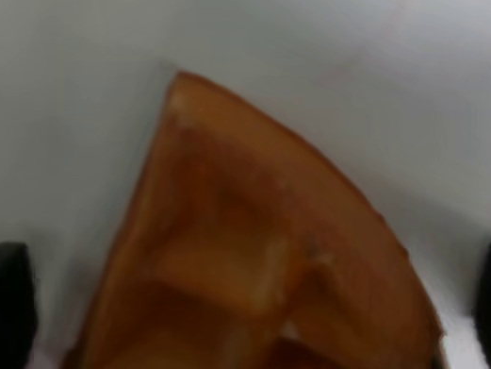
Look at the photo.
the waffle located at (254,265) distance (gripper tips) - 1 in.
